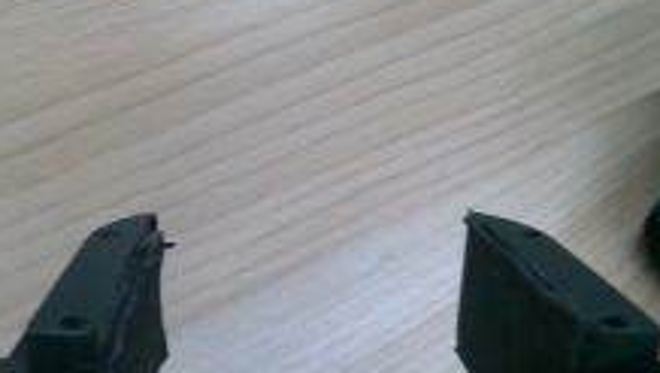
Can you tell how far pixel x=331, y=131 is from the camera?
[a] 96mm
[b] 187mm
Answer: b
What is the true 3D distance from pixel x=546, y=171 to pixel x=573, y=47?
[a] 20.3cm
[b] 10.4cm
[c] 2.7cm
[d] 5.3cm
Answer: d
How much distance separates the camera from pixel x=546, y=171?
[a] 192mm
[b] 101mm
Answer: a
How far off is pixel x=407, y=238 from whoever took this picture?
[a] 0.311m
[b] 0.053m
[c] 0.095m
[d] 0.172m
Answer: d
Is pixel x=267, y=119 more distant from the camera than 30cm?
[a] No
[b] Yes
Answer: a
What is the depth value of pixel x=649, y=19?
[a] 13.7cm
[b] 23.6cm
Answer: b
